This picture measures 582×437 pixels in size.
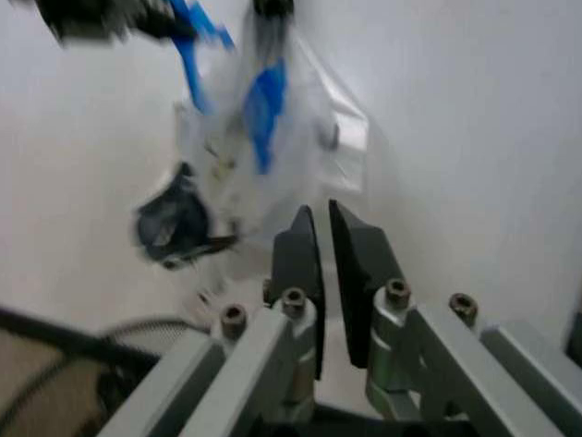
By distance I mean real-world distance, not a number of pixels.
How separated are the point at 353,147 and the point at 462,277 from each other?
247 mm

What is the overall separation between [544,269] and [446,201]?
0.556 feet

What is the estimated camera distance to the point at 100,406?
574 millimetres

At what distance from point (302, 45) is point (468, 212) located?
1.049ft

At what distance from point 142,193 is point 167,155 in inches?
3.26

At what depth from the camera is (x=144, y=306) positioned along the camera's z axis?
2.074 ft

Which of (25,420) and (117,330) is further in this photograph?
(117,330)

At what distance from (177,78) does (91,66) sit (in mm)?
173

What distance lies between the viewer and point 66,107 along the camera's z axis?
1.874 feet

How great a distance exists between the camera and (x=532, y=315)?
1.580 ft

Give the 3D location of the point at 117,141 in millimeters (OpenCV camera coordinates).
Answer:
(-327, -108, 564)

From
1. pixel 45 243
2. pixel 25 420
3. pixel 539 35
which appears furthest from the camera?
pixel 45 243

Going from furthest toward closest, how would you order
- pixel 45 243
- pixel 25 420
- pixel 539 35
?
1. pixel 45 243
2. pixel 25 420
3. pixel 539 35

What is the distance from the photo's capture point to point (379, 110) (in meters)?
0.463

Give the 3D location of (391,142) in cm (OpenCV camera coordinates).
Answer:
(15.5, -8.8, 46.9)

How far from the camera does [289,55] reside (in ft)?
1.475

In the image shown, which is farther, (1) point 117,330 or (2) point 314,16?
(1) point 117,330

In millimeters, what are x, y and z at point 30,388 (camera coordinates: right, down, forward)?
(-520, 254, 592)

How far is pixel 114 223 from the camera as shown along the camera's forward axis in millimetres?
604

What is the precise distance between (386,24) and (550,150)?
10.64 inches

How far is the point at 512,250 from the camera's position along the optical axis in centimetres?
46.8

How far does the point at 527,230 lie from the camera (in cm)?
45.7

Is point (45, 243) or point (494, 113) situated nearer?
point (494, 113)
